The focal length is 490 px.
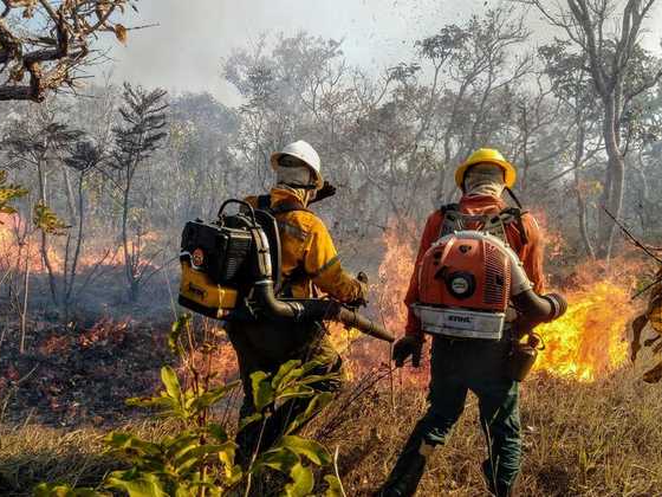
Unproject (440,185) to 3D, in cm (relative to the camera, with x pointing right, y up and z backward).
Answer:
(350, 203, -1585)

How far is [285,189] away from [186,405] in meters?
1.74

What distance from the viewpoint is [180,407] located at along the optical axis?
1034mm

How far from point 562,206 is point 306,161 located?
2430 centimetres

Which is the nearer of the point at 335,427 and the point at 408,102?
the point at 335,427

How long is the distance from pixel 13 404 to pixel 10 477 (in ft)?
14.6

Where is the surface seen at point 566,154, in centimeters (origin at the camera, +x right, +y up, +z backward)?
(1217, 486, -2564)

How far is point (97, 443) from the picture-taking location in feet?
8.99

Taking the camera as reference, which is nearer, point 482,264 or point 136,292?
point 482,264

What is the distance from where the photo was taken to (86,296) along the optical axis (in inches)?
463

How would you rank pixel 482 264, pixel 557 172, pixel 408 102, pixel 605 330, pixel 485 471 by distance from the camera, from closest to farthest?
pixel 482 264 → pixel 485 471 → pixel 605 330 → pixel 408 102 → pixel 557 172

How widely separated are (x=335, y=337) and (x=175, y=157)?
1241 inches

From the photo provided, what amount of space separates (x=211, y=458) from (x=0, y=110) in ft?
119

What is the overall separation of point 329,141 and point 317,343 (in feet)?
72.3

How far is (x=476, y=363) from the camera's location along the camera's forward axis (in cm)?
236

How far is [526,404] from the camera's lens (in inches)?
150

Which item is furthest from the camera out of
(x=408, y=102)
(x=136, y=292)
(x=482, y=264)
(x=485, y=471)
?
(x=408, y=102)

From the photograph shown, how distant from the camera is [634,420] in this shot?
360cm

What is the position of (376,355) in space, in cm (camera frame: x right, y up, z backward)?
(68, -161, -741)

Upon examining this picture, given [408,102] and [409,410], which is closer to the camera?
[409,410]

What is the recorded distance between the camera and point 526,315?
91.3 inches

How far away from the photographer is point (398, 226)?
1688 cm

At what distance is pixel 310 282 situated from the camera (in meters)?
2.70
